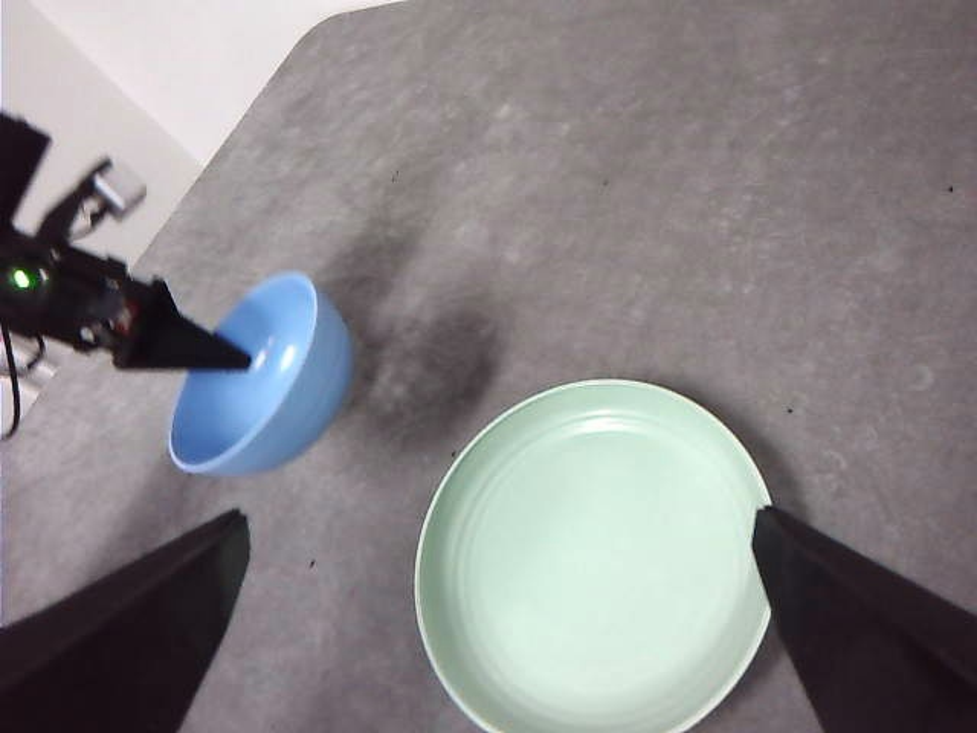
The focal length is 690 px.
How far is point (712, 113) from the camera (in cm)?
53.2
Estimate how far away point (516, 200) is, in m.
0.581
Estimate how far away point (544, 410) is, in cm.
42.8
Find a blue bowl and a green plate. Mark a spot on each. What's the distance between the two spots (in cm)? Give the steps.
Blue bowl: at (307, 358), depth ≈ 37.0 cm
Green plate: at (588, 591), depth ≈ 37.4 cm
Gap across the image ≈ 19.7 cm
Depth gap = 37.4 - 37.0 = 0.4 cm
Straight-line distance = sqrt(gap across the image^2 + depth gap^2) = sqrt(19.7^2 + 0.4^2) = 19.7 cm
